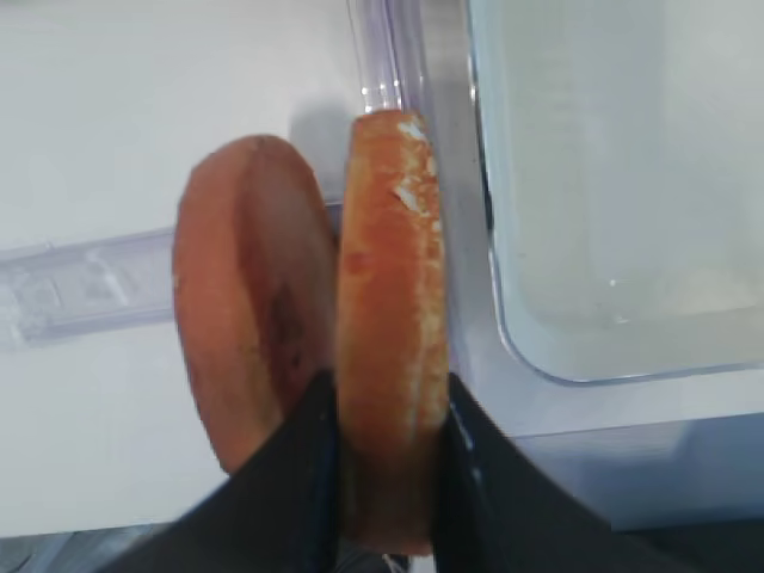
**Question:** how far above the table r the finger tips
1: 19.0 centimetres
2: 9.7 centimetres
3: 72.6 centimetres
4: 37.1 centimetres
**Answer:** 2

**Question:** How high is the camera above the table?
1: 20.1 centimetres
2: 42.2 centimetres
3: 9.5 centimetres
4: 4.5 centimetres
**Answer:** 1

